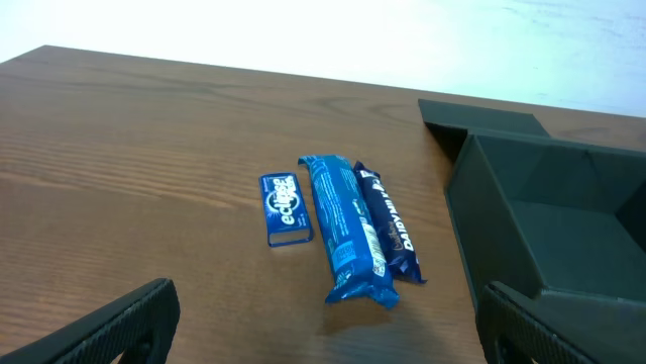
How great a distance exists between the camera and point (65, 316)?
9.11 inches

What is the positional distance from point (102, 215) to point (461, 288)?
333 millimetres

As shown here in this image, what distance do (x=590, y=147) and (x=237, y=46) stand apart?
1.768ft

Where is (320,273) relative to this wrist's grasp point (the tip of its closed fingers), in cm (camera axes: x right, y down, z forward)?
(-0.4, 4.4, 18.5)

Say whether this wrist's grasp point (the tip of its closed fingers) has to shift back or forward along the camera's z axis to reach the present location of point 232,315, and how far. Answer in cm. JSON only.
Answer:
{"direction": "forward", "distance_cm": 14.9}

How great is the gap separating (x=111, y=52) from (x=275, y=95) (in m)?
0.341

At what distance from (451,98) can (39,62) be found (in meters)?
0.704

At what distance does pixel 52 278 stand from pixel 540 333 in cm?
32.0

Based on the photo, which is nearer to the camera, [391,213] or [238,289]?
[238,289]

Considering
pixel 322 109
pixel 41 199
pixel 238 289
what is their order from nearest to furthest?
pixel 238 289
pixel 41 199
pixel 322 109

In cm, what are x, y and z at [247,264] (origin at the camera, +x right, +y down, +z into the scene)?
(-6.7, 7.0, 28.0)

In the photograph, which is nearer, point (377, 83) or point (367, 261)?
point (367, 261)

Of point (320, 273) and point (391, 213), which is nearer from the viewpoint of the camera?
point (320, 273)

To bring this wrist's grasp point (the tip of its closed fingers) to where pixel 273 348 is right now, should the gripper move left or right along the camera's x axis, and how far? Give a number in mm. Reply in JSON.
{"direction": "left", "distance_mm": 36}

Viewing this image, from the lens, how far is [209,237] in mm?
298

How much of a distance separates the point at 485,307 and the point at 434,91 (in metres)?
0.568

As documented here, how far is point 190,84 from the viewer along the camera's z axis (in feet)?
1.742

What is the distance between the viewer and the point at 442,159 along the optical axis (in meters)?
0.430

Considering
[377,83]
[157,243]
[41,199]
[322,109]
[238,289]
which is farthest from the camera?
[377,83]

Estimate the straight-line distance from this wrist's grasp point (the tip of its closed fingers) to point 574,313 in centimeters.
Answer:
18.5

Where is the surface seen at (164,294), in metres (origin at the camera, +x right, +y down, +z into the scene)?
(-0.044, 0.031, 0.089)

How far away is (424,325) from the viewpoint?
0.828 feet

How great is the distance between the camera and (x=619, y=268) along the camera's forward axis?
311mm

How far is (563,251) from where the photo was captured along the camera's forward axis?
322mm

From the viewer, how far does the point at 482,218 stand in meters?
0.278

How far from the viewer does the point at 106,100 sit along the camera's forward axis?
1.527ft

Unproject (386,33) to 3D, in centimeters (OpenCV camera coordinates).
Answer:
(10.3, -25.5, 56.0)
